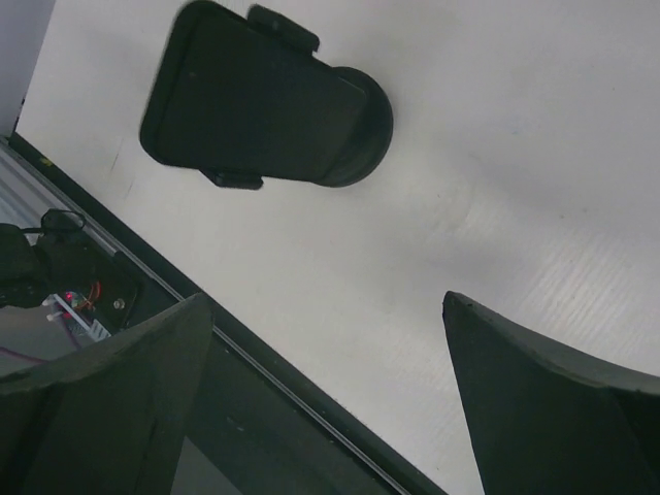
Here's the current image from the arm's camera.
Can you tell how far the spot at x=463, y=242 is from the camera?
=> It's 34.9 cm away.
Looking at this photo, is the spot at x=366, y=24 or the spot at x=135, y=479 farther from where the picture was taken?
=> The spot at x=366, y=24.
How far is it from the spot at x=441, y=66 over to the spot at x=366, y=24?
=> About 8.5 cm.
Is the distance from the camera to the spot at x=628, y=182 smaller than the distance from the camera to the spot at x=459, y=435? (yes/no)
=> yes
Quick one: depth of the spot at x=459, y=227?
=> Around 34.9 cm.
